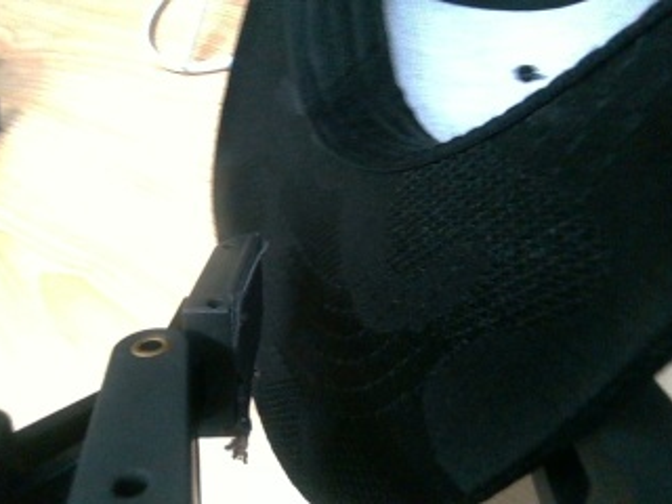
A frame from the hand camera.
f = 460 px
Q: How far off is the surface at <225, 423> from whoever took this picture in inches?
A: 3.0
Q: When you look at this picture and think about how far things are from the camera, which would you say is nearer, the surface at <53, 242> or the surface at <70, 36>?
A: surface at <53, 242>
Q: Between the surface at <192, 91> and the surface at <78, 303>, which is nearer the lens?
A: surface at <78, 303>
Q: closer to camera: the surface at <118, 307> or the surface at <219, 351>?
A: surface at <219, 351>
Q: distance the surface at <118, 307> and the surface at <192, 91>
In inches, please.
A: 4.9
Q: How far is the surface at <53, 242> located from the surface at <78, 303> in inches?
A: 1.7
